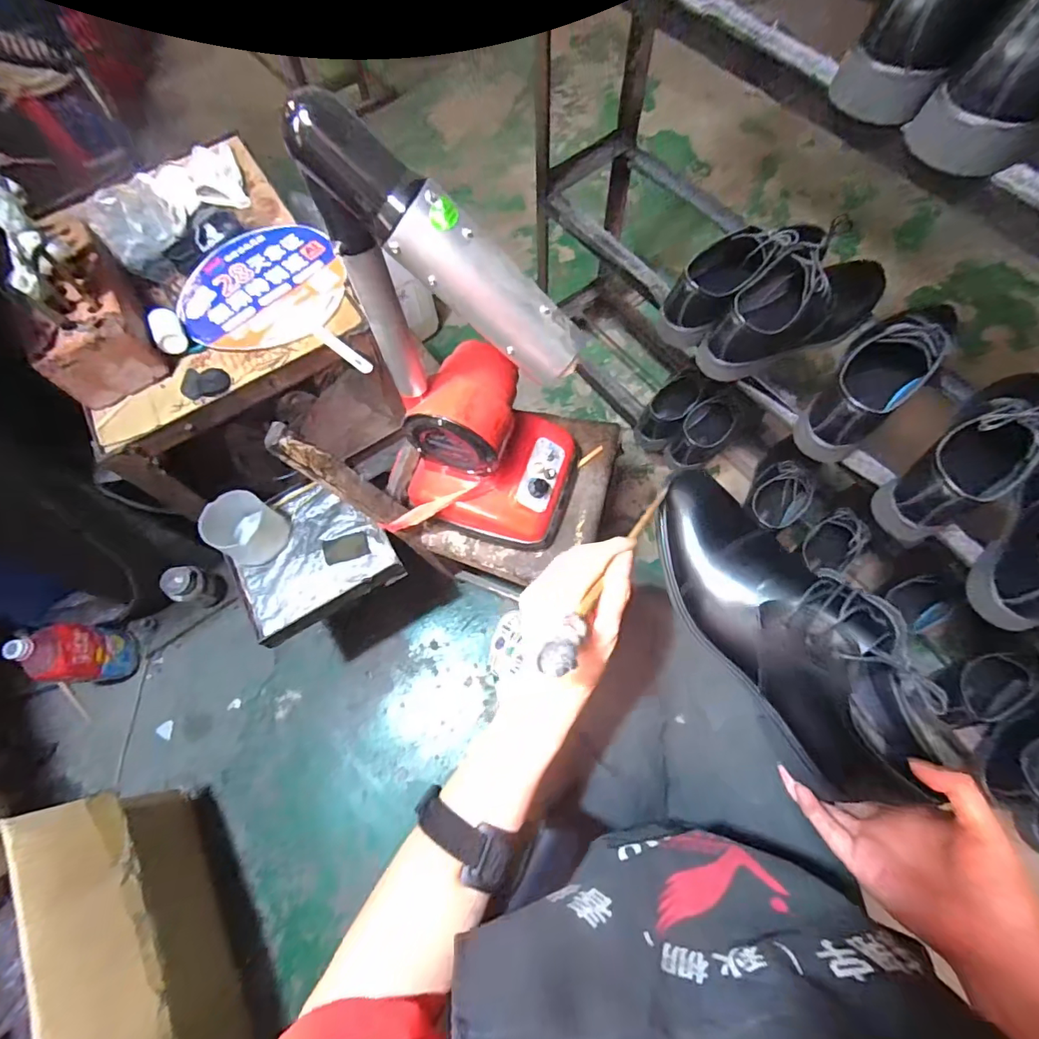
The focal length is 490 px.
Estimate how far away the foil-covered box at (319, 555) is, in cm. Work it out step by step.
Edge pixels: (246, 610), (386, 533)
Physical size ~ 24.5 cm
Apparent size = sqrt((386 - 246)**2 + (610 - 533)**2) = 160 px
Distance from the camera = focal length * physical size / apparent size = 490 * 24.5 / 160 = 75.0 cm
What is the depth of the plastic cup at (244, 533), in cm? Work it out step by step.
Edge pixels: (209, 502), (278, 555)
Physical size ~ 12.9 cm
Apparent size = sqrt((278 - 209)**2 + (555 - 502)**2) = 87 px
Distance from the camera = focal length * physical size / apparent size = 490 * 12.9 / 87 = 72.7 cm
